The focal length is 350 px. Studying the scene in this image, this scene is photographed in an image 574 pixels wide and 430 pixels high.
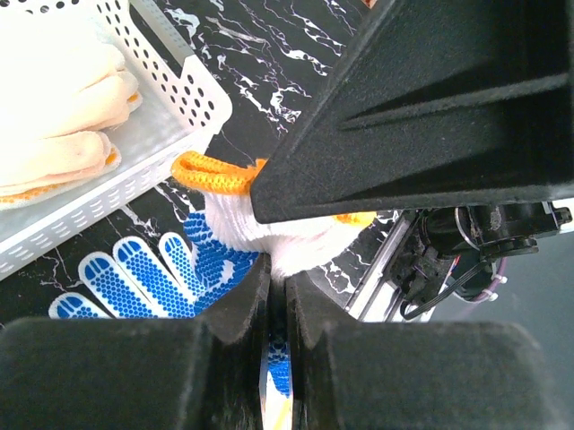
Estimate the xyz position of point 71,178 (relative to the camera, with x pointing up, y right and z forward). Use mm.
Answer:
(33, -175, 292)

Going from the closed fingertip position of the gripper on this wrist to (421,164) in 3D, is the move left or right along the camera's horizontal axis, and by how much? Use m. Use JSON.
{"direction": "right", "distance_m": 0.038}

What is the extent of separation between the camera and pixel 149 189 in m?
0.332

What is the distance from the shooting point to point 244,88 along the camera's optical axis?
409 mm

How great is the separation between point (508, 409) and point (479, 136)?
0.075m

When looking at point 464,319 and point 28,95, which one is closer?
point 28,95

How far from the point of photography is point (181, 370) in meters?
0.032

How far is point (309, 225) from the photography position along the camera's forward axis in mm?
116

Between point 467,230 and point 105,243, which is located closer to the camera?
point 105,243

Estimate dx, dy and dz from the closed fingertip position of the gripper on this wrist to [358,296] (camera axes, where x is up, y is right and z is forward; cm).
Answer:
(-6.7, 8.7, 23.7)

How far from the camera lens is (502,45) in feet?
0.263

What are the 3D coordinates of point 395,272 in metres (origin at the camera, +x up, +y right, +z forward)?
(-0.063, 0.133, 0.405)

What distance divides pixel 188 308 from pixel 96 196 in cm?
12.9

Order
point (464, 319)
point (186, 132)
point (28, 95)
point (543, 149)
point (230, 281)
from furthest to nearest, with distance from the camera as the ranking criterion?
point (464, 319)
point (186, 132)
point (28, 95)
point (230, 281)
point (543, 149)

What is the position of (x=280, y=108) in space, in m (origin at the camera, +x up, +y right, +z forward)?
(0.131, 0.000, 0.419)

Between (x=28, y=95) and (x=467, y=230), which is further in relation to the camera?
(x=467, y=230)

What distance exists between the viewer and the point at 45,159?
28.0cm

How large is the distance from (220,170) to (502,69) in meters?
0.081

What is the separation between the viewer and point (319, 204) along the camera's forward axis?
101mm

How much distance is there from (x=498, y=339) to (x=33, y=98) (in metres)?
0.360

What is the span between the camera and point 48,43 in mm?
300

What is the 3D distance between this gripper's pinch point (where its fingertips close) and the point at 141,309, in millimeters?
202

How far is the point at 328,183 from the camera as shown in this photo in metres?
0.099

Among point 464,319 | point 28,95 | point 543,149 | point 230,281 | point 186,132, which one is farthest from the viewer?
point 464,319

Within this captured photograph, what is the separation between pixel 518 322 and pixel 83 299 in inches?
20.03

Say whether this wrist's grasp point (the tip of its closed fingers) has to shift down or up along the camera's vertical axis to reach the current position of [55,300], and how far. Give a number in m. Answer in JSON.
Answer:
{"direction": "down", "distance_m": 0.048}

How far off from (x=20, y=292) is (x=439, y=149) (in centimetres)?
32.0
